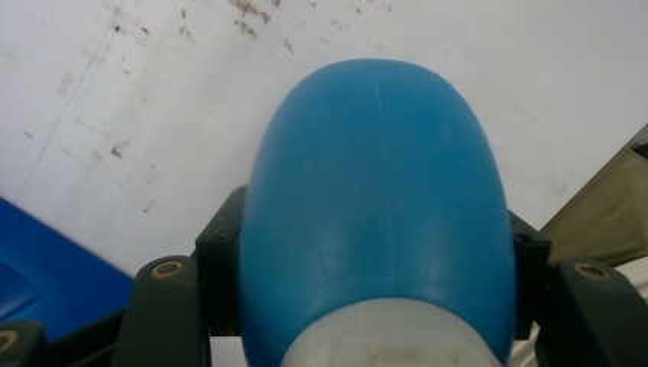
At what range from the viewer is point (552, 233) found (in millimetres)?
328

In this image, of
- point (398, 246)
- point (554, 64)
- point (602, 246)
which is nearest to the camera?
point (398, 246)

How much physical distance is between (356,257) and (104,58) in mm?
218

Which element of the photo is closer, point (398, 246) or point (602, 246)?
point (398, 246)

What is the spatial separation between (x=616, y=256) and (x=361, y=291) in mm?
364

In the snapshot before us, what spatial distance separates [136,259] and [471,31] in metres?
0.265

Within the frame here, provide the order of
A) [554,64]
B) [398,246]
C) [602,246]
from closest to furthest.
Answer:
[398,246] < [554,64] < [602,246]

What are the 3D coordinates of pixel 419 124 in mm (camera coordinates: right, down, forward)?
(22, -14, 78)

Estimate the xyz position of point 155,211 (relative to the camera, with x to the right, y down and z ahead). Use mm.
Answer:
(-115, 19, 226)

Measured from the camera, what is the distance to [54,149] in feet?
0.712

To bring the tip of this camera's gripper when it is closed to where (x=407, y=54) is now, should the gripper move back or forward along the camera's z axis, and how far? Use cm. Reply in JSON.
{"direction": "forward", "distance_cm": 8.4}

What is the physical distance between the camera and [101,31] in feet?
0.652

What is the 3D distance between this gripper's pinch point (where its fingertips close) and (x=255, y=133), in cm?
11.8

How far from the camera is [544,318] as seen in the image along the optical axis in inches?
2.89

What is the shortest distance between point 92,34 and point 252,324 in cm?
21.7

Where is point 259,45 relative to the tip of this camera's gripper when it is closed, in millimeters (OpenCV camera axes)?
(-49, -91, 85)

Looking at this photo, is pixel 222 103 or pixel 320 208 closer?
pixel 320 208

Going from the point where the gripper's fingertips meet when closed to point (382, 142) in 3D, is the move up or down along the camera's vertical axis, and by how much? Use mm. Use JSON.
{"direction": "up", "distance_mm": 17}

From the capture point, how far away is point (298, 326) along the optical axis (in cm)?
6.1

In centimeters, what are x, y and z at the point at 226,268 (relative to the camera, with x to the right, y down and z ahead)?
(-2.2, 1.9, 7.6)

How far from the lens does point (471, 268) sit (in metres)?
0.066

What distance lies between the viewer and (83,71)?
0.671 ft

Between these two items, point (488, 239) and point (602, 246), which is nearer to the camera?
point (488, 239)

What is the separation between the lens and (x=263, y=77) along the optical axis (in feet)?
0.665

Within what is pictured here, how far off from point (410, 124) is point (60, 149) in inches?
9.40

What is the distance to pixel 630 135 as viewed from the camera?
0.674 ft

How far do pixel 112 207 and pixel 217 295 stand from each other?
7.50 inches
